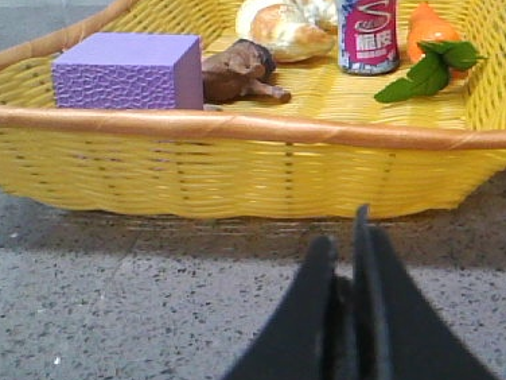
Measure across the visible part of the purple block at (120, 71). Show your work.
Physical span: about 7.6 cm
Opposite edges: (51, 71), (201, 71)
Span in the image = 201 - 51 = 150 px
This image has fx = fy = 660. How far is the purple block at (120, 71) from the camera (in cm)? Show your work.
Distance = focal length * physical span / span in the image = 660 * 7.6 / 150 = 33.4 cm
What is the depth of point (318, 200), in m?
0.286
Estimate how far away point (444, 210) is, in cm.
32.7
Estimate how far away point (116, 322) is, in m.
0.261
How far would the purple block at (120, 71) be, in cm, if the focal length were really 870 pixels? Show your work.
Distance = focal length * physical span / span in the image = 870 * 7.6 / 150 = 44.1 cm
